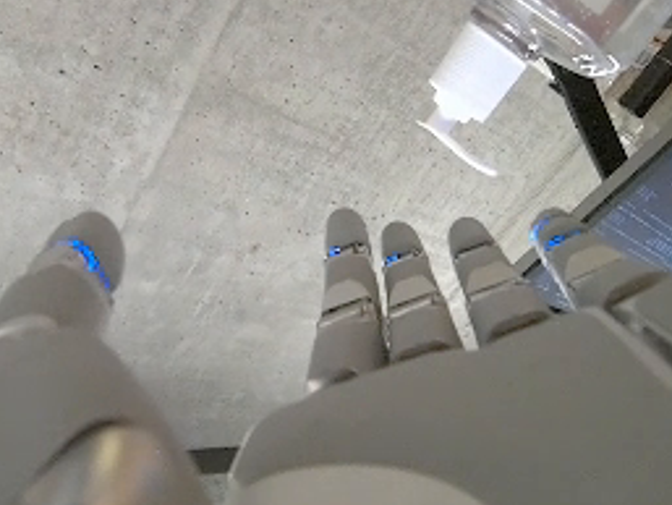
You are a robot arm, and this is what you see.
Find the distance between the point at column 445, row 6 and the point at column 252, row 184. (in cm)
52.7 centimeters
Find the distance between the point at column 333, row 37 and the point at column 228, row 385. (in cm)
99.0 centimeters
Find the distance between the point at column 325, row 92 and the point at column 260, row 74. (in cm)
16.0 centimeters
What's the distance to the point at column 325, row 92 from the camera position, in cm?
117.4 centimeters
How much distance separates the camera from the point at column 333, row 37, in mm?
1099 millimeters
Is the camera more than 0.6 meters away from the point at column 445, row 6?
Yep
